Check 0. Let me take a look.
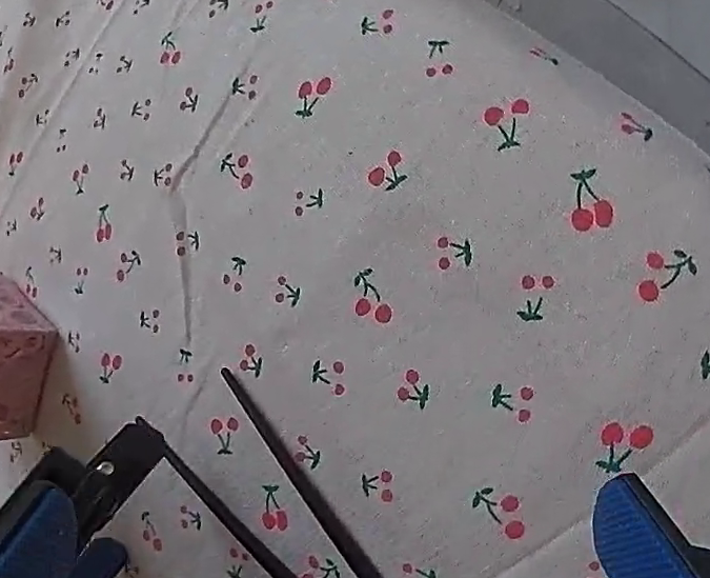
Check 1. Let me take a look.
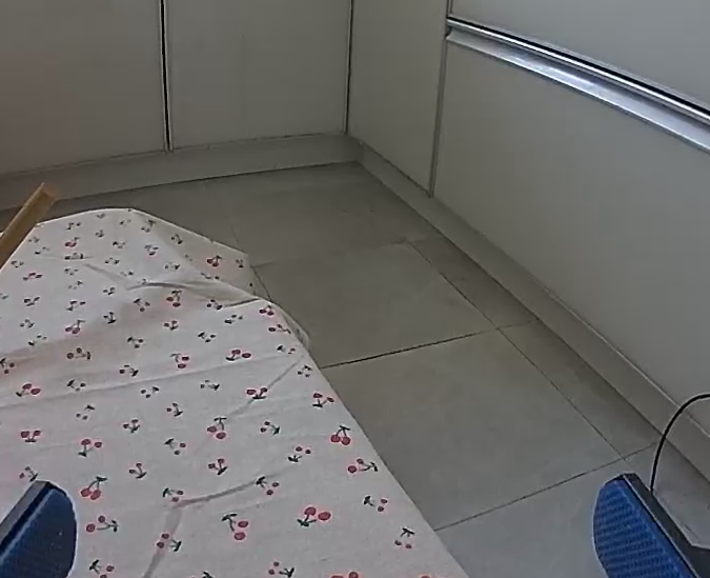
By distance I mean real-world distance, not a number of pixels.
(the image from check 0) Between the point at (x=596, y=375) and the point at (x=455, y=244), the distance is 5.7 centimeters.
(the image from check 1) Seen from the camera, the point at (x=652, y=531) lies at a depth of 8.9 centimeters.
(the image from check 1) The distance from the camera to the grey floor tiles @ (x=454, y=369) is 87.9 centimeters.
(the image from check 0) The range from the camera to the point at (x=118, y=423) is 27.7 centimeters.
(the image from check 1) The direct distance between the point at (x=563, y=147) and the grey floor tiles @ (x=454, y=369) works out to 33.4 centimeters.
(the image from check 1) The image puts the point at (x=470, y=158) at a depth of 102.4 centimeters.
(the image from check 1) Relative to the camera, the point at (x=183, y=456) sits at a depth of 36.6 centimeters.
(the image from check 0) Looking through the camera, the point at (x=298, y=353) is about 22.5 centimeters away.
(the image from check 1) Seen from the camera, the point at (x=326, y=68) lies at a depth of 136.1 centimeters.
